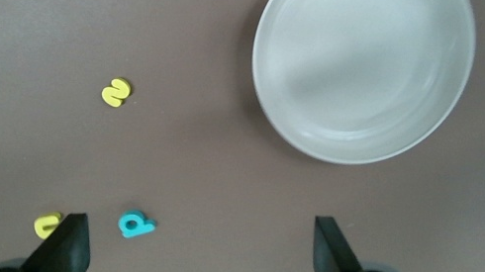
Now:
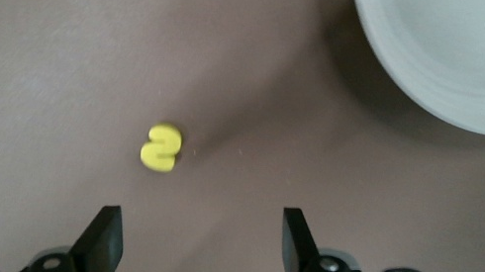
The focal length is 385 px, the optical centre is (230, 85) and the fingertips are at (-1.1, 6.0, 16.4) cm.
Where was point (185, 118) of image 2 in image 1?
[137, 79]
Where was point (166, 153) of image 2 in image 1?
[118, 96]
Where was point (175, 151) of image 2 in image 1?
[124, 97]
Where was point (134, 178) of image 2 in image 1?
[94, 104]
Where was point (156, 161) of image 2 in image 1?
[110, 99]
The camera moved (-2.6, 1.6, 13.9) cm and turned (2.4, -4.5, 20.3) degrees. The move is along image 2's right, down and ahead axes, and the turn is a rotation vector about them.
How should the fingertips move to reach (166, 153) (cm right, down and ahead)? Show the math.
Same point in image 1: (118, 96)
Lens distortion: small, but the shift is too small to rely on once the turn is undone
Depth by eye ≈ 21.3 cm
Right of the camera = (x - centre x) * depth / focal length = (166 - 230) * 21.3 / 385 = -3.5 cm
Down from the camera = (y - centre y) * depth / focal length = (153 - 85) * 21.3 / 385 = 3.8 cm
From the fingertips = (right, down, depth) - fingertips = (-3.5, 3.8, 21.3) - (-1.1, 6.0, 16.4) = (-2.4, -2.2, 4.9) cm
If I closed now, would that point be between the fingertips? no
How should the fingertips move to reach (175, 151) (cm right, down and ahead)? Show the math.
Same point in image 1: (124, 97)
Lens distortion: small
Without the rotation = (124, 97) rotated by (-2.4, 4.5, -20.3) degrees = (168, 143)
Parallax in y = 143 - 151 = -8 px, too small to triangulate
Depth by eye ≈ 21.3 cm
Right of the camera = (x - centre x) * depth / focal length = (175 - 230) * 21.3 / 385 = -3.0 cm
Down from the camera = (y - centre y) * depth / focal length = (151 - 85) * 21.3 / 385 = 3.7 cm
From the fingertips = (right, down, depth) - fingertips = (-3.0, 3.7, 21.3) - (-1.1, 6.0, 16.4) = (-1.9, -2.3, 4.9) cm
If I closed now, would that point be between the fingertips? no
